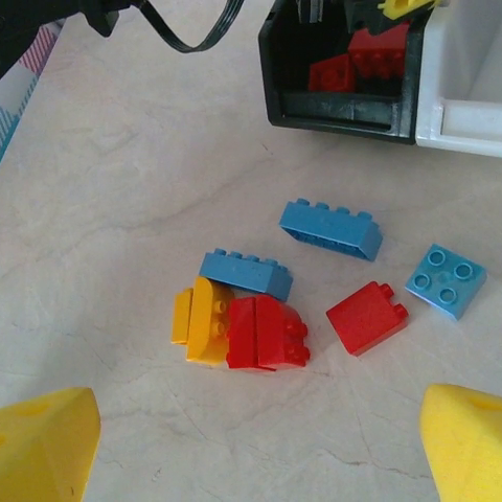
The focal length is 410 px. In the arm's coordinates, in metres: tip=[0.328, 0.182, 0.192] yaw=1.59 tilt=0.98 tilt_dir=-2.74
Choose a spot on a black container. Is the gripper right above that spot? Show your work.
Black container: at (340, 98)
Going straight down, the gripper lands at: (411, 423)
Gap right in the picture ≈ -0.002 m
Gap up in the picture ≈ 0.195 m
Picture right, in the arm's axes = (cos(yaw), sin(yaw)) = (cos(1.59), sin(1.59)) = (-0.019, 1.000)
Picture up, in the arm's axes = (-sin(yaw), cos(yaw)) = (-1.000, -0.019)
Move = gap right · picture right + gap up · picture up = -0.002 · (-0.019, 1.000) + 0.195 · (-1.000, -0.019) = (-0.195, -0.006) m
Goal = tip + move = (0.328, 0.182) + (-0.195, -0.006) = (0.133, 0.176) m
Length of the move = √((-0.195)² + (-0.006)²) = 0.195 m
Lined up (within 0.02 m)? 0.195 ≥ 0.02, so no
